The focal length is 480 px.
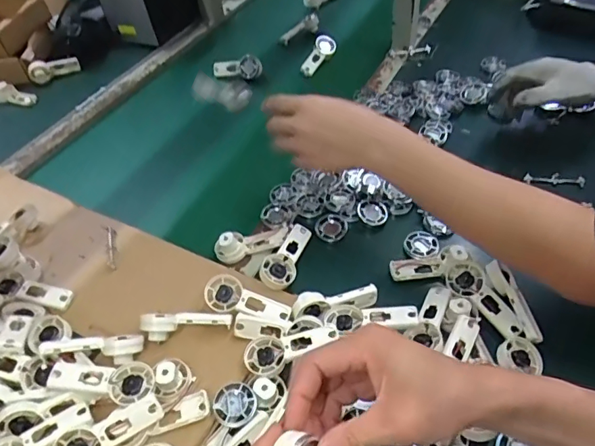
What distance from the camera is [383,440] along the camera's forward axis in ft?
1.007

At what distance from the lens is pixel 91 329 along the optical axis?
1.714 ft

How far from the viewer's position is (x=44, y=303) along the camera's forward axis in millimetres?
535

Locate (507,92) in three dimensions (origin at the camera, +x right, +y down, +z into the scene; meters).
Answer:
(0.291, -0.181, 0.667)

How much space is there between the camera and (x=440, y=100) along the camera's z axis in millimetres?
758

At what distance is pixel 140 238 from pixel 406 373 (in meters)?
0.409

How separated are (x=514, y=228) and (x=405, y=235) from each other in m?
0.187

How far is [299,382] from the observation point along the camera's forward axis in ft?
1.093

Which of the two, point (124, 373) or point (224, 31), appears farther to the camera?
point (224, 31)

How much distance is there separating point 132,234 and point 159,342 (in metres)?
0.178

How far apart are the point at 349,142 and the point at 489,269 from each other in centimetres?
20.5

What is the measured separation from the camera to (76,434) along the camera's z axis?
411 mm

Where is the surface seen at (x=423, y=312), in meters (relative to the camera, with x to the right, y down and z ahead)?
(0.133, 0.094, 0.505)

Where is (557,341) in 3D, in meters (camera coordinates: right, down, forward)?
(0.268, 0.123, 0.496)

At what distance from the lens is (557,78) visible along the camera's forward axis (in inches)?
24.76

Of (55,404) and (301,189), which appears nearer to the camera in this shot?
(55,404)

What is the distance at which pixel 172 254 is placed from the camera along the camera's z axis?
594mm

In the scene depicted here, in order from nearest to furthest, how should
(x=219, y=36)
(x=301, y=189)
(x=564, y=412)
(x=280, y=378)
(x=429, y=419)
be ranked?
(x=429, y=419)
(x=564, y=412)
(x=280, y=378)
(x=301, y=189)
(x=219, y=36)

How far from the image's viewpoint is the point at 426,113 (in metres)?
0.753

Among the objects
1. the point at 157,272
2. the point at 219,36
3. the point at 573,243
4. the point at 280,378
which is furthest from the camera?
the point at 219,36

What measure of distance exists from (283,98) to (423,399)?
1.181 feet

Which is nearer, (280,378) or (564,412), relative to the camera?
(564,412)

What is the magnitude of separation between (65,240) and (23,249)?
0.183 ft
